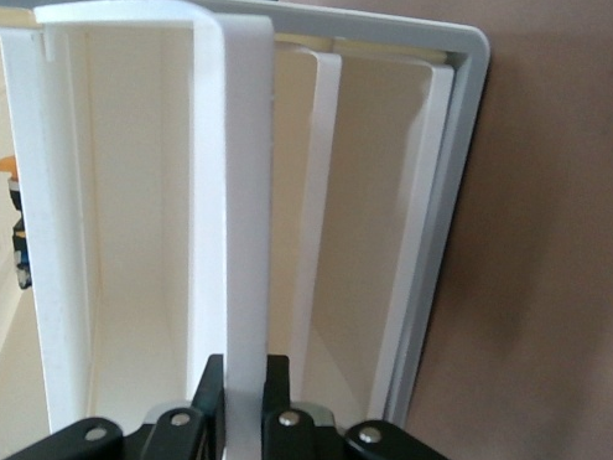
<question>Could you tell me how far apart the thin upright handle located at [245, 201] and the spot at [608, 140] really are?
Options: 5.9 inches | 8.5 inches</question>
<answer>5.9 inches</answer>
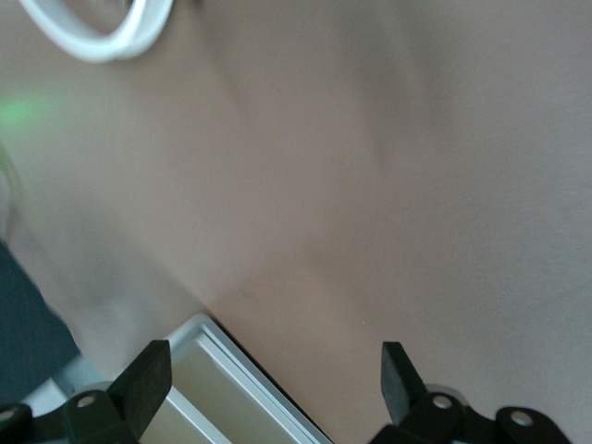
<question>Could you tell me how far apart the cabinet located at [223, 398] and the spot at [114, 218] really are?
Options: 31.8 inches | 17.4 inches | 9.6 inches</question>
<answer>9.6 inches</answer>
